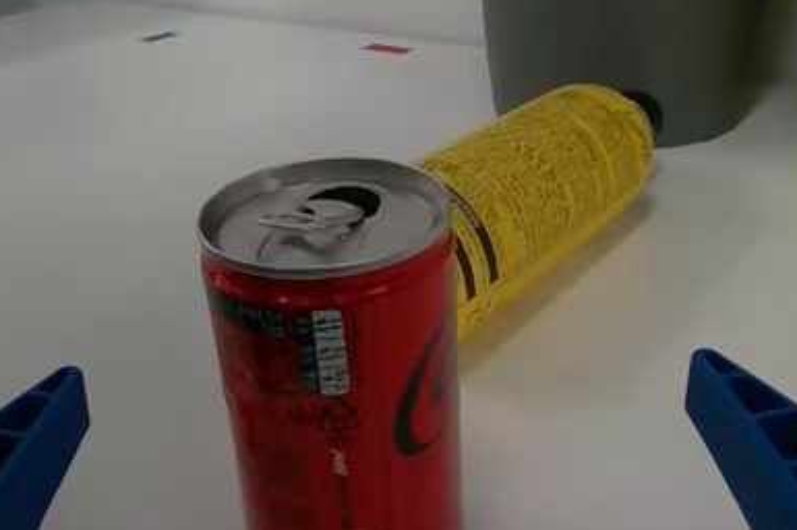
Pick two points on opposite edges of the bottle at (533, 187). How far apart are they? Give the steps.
Actual size ≈ 6.0 cm
Endpoints: (487, 127), (580, 247)
Size in pixels = √((580 − 487)² + (247 − 127)²) = 152 px
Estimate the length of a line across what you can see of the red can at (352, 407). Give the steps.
Actual size ≈ 4.7 cm
Endpoints: (231, 419), (458, 398)
Size in pixels = √((458 − 231)² + (419 − 398)²) = 228 px
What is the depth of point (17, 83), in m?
0.67
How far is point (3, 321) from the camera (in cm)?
32.8
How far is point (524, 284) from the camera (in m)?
0.29
